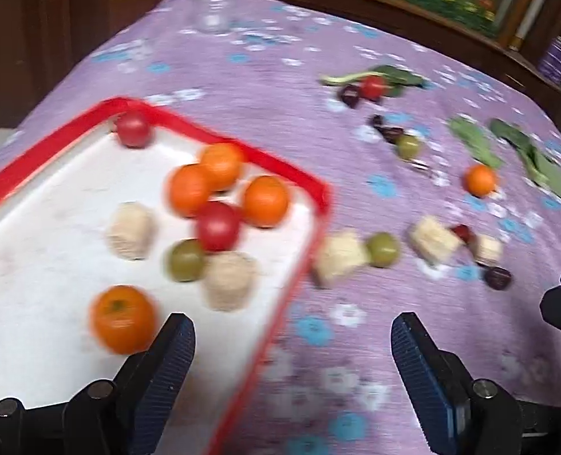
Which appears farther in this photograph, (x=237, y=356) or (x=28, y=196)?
(x=28, y=196)

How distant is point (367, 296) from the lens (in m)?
0.229

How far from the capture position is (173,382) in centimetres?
9.2

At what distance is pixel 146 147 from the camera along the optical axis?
0.267m

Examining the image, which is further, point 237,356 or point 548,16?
point 548,16

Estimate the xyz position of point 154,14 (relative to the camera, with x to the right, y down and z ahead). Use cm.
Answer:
(-19.7, -32.9, 44.8)

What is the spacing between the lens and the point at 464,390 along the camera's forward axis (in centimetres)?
7.0

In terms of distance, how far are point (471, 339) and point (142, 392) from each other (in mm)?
231

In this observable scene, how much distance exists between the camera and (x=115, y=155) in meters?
0.253

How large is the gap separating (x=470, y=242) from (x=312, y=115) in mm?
202

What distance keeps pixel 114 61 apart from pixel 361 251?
1.125ft

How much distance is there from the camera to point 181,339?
10.5 centimetres

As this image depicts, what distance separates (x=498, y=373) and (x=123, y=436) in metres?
0.248

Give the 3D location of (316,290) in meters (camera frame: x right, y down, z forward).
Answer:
(0.023, 0.040, 0.224)

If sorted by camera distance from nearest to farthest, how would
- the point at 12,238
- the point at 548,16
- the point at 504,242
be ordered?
the point at 12,238
the point at 504,242
the point at 548,16

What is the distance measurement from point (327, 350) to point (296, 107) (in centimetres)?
25.3

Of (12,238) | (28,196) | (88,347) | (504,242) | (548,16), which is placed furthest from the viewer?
(548,16)

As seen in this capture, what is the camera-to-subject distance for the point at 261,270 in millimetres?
219

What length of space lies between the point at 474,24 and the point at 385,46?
101.8 centimetres

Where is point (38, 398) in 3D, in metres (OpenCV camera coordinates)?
(-0.123, 0.086, 0.131)

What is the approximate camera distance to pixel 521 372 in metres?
0.209

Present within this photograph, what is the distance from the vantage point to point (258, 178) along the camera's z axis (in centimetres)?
23.3

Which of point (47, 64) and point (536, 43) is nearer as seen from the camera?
point (47, 64)
